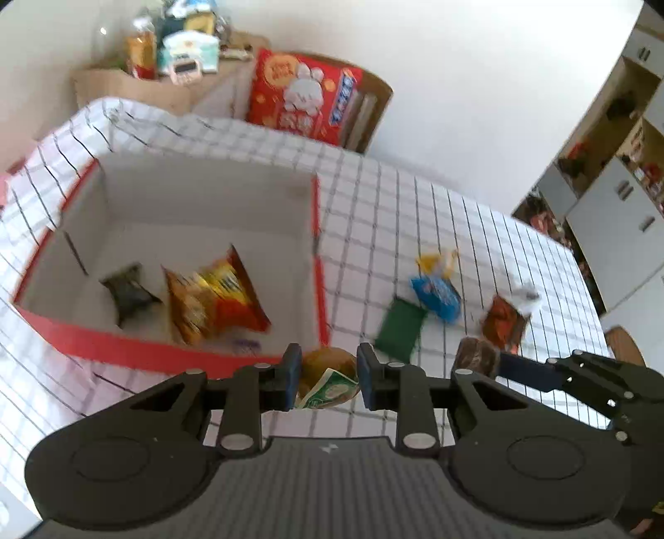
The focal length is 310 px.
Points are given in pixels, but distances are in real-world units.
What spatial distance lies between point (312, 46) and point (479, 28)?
590 mm

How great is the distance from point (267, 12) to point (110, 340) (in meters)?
1.109

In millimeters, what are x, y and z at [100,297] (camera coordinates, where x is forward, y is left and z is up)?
(286, 261, -25)

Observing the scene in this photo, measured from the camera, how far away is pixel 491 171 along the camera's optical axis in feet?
3.827

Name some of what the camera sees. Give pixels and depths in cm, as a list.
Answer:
- dark packet (129, 290): 27.3 cm
- cluttered shelf (174, 54): 53.6 cm
- red box (125, 353): 21.2 cm
- orange chip bag (216, 299): 26.8 cm
- green packet (401, 330): 36.0 cm
- blue packet (438, 297): 36.6 cm

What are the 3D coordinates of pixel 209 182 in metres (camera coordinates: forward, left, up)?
(0.331, 0.138, 0.108)

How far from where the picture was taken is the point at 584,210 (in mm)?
1868

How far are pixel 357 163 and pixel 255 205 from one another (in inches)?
10.74

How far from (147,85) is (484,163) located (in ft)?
4.066

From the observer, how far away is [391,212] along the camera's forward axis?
19.49 inches

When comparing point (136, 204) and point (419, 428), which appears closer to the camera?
point (419, 428)

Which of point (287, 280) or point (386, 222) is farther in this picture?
point (386, 222)

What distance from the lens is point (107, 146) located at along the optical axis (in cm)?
38.7

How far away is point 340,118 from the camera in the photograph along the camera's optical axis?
0.972 metres

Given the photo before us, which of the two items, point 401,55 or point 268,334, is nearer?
point 268,334

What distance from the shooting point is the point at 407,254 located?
45.0cm

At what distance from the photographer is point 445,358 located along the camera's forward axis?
36.3 cm

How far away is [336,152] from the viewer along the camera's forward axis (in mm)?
559
